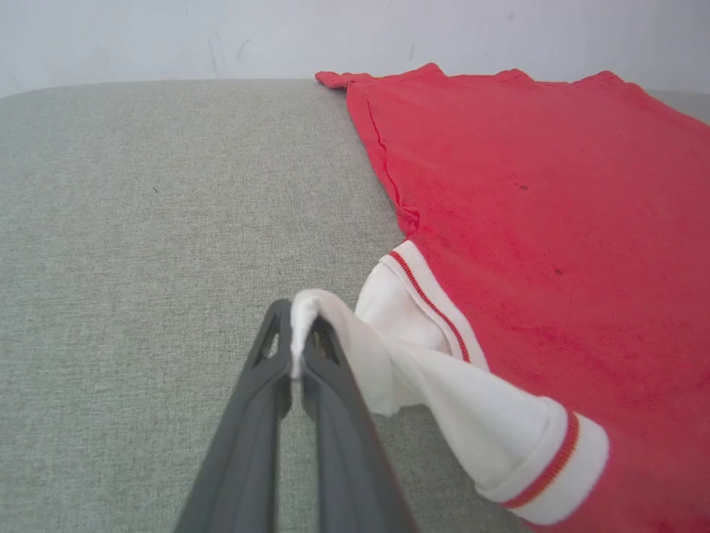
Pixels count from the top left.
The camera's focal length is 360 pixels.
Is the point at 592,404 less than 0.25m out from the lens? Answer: Yes.
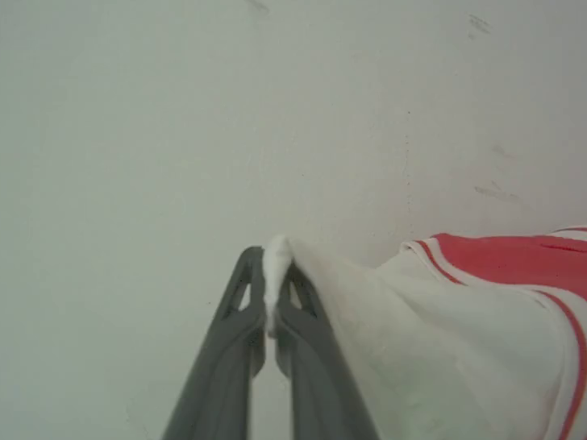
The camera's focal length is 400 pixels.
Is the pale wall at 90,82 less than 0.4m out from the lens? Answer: Yes.
